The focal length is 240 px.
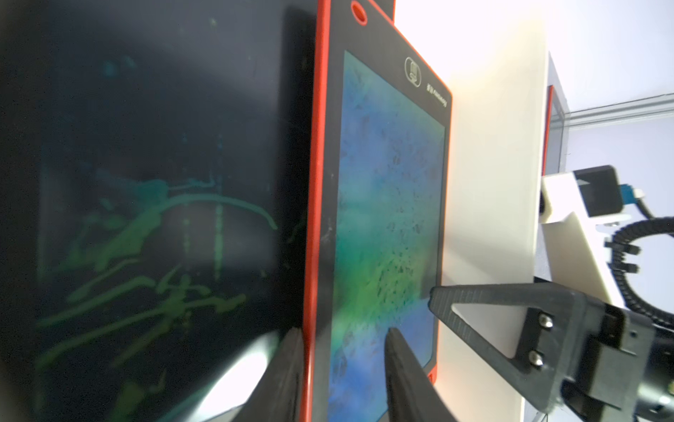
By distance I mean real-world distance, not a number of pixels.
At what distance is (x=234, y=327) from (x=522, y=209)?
0.584ft

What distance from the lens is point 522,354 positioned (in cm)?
12.9

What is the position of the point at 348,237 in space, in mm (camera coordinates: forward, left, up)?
(105, -5, -11)

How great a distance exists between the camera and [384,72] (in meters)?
0.116

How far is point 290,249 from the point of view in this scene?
0.105 metres

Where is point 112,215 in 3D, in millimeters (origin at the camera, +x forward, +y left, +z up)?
(66, 61, -1)

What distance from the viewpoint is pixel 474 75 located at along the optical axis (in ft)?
0.560

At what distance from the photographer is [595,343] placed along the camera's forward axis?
0.115 m

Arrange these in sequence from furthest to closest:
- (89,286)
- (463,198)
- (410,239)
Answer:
(463,198)
(410,239)
(89,286)

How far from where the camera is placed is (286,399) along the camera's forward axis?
0.068 meters

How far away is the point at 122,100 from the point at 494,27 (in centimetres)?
21.2

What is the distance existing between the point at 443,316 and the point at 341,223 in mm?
102

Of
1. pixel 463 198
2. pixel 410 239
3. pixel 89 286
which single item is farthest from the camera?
pixel 463 198

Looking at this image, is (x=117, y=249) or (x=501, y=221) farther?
(x=501, y=221)

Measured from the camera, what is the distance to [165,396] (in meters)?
0.078

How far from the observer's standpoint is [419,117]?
0.472 ft

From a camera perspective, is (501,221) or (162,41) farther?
(501,221)

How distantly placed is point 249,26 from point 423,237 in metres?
0.138

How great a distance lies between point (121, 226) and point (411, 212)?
5.10 inches

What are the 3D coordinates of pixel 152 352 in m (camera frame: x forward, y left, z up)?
(0.075, 0.057, -0.041)

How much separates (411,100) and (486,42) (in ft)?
0.280

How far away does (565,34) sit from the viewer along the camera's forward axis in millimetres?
415

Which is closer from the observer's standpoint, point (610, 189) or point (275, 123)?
point (275, 123)
